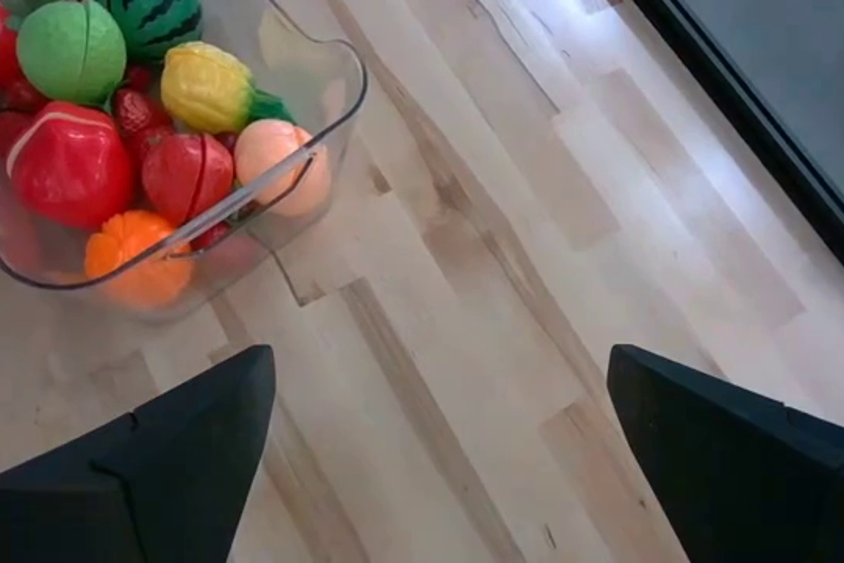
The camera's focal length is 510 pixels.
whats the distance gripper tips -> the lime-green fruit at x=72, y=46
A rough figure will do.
About 11 inches
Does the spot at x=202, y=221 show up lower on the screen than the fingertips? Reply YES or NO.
NO
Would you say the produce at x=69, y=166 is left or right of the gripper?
Left
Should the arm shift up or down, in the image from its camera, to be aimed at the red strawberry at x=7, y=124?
Up
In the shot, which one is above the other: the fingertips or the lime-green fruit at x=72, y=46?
The lime-green fruit at x=72, y=46
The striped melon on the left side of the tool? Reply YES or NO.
YES
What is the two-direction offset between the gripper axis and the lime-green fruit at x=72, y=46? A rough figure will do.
Left 7 inches, up 3 inches
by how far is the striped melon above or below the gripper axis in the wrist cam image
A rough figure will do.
Up 3 inches
